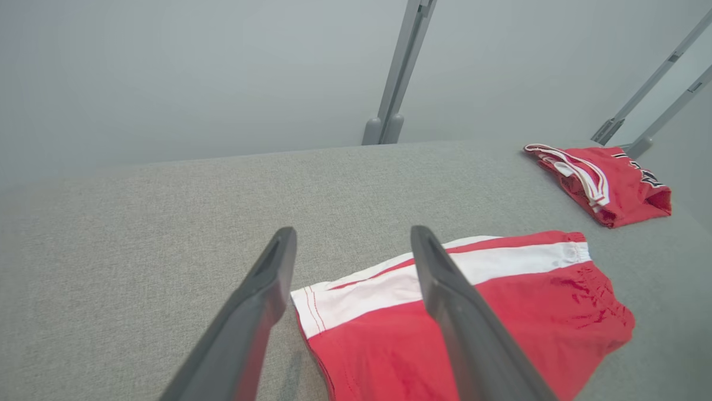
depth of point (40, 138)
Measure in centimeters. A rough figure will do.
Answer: 51 centimeters.
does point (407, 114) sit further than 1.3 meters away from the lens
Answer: No.
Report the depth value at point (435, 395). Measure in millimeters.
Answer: 193 millimeters.
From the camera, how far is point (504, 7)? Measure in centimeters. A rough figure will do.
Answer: 65 centimeters.
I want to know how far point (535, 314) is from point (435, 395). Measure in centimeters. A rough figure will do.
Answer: 13 centimeters.
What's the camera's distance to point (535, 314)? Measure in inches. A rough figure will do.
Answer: 10 inches.
